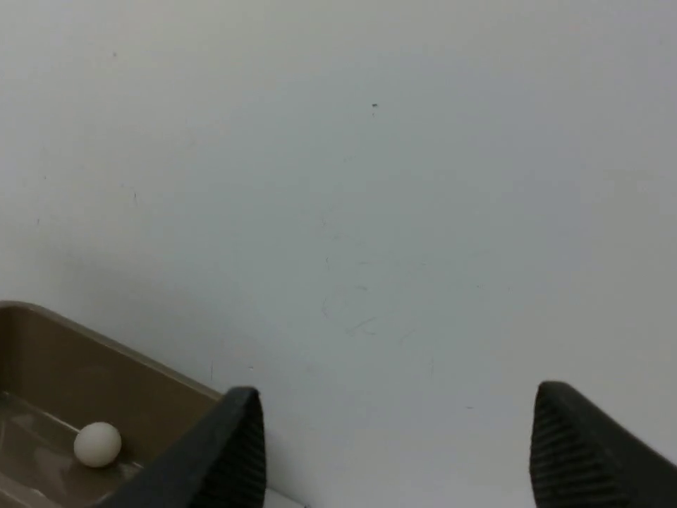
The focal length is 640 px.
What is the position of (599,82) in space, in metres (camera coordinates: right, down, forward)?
(0.214, -0.141, 0.518)

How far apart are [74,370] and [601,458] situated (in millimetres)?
647

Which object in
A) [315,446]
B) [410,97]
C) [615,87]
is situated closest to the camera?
[615,87]

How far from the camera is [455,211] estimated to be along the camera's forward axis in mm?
567

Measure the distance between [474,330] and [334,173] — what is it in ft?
0.635

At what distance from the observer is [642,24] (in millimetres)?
503

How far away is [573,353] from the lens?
551mm

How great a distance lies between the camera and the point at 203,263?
0.651 metres

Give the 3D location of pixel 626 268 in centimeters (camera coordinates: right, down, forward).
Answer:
(24.4, 1.2, 52.9)

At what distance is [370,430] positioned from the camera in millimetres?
620

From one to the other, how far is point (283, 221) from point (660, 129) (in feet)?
1.115

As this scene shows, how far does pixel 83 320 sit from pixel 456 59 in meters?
0.468

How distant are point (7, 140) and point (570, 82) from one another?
567 millimetres

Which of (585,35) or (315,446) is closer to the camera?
(585,35)

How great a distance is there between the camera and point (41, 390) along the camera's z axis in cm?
66.5

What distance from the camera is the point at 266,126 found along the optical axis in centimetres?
61.1

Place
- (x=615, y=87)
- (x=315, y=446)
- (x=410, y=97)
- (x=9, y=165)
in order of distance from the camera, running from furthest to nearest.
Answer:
(x=9, y=165) → (x=315, y=446) → (x=410, y=97) → (x=615, y=87)

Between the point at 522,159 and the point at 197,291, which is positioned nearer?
the point at 522,159

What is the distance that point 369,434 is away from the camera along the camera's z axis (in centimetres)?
62.0

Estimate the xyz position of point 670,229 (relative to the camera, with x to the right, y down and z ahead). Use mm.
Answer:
(274, -20, 515)

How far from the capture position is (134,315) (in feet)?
2.242

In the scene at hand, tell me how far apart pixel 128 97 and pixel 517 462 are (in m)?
0.513

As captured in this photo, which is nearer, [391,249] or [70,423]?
[391,249]
